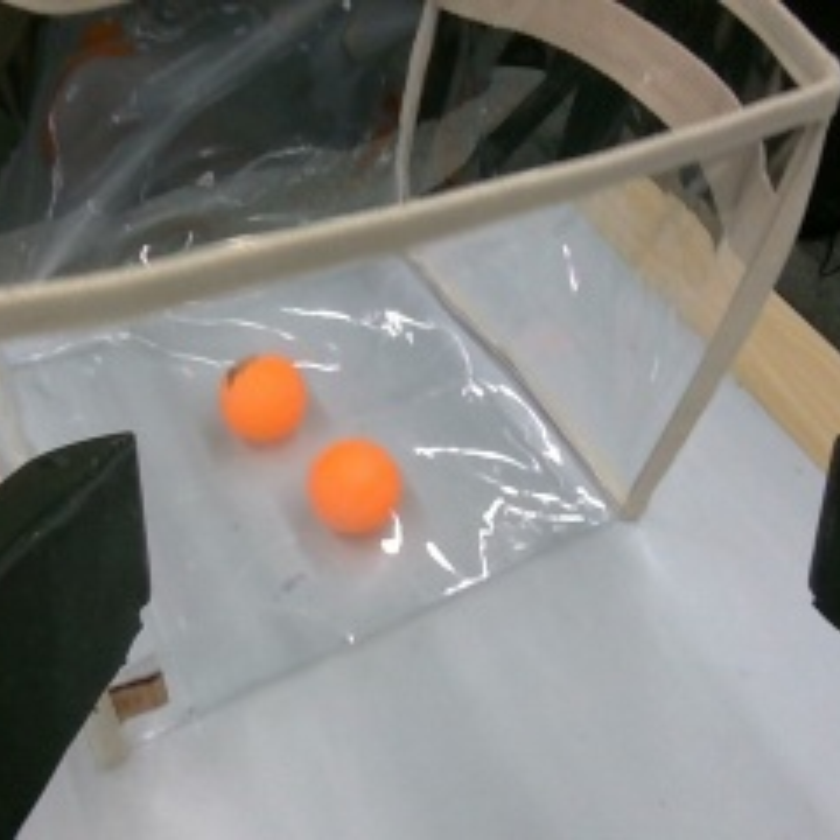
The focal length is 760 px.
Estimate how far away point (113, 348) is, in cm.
38.6
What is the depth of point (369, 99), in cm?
35.4
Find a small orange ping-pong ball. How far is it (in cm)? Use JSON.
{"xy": [358, 474], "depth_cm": 32.7}
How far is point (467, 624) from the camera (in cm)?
32.0
